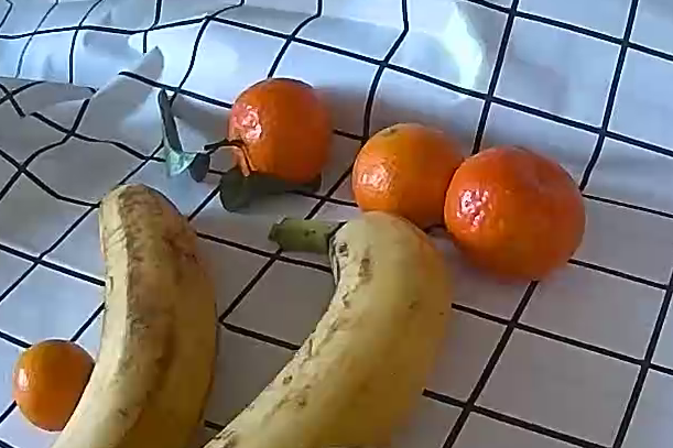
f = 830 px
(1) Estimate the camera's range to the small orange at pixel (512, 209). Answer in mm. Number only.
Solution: 265
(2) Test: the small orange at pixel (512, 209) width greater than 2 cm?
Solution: Yes
